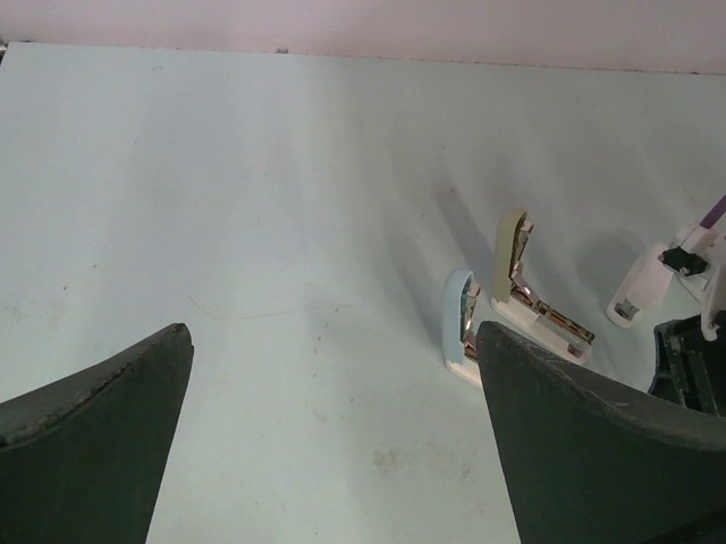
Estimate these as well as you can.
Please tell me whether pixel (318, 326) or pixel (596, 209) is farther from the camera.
Pixel (596, 209)
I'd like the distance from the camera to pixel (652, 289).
Around 482 mm
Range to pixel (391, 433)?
Around 411 mm
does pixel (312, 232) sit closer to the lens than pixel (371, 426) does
No
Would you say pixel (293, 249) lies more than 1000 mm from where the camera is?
No
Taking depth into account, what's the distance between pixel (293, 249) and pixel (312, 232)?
Around 30 mm
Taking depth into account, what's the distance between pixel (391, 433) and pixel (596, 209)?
Around 384 mm
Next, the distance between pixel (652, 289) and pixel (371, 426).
Around 304 mm
